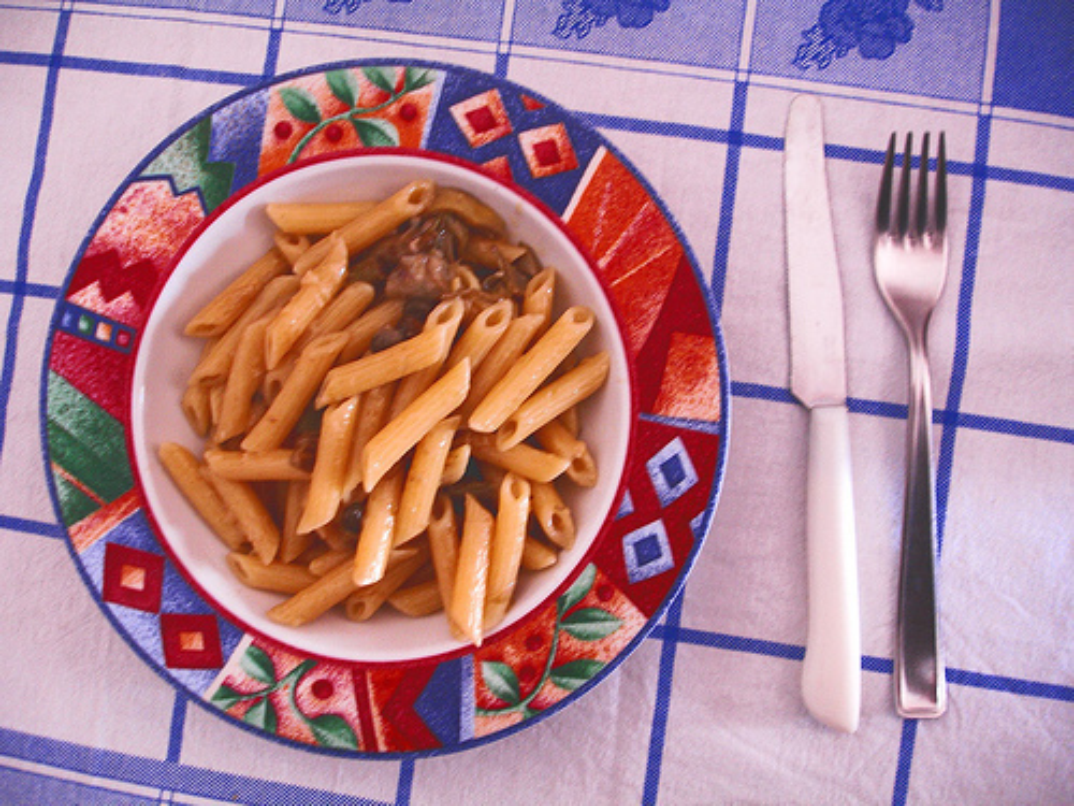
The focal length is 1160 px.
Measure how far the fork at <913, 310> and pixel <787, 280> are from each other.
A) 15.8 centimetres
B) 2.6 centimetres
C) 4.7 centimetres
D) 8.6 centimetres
C) 4.7 centimetres
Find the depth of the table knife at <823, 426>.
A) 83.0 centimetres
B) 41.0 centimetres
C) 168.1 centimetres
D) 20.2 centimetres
B) 41.0 centimetres
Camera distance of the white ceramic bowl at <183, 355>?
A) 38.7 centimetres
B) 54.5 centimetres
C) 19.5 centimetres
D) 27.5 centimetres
A) 38.7 centimetres
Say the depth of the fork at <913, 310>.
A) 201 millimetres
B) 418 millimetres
B) 418 millimetres
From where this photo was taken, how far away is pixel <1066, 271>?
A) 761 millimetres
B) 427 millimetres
B) 427 millimetres
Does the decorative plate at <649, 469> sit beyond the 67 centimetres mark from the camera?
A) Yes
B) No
B) No
